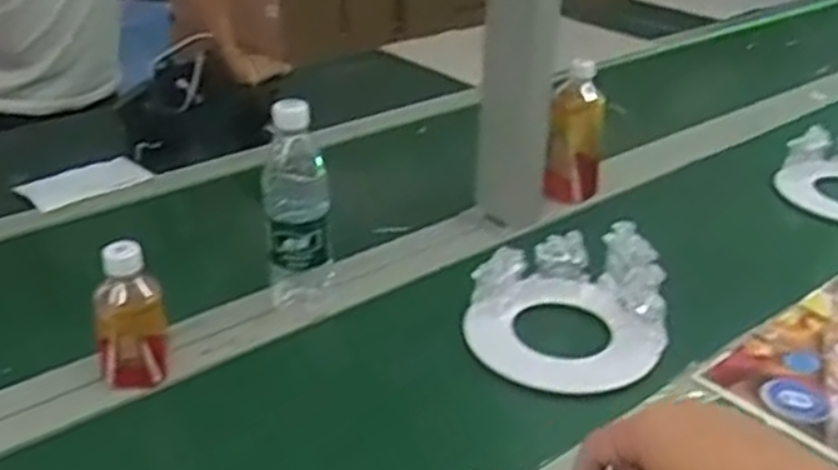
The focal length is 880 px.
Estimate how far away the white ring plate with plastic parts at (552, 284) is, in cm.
88.7
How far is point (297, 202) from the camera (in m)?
0.851
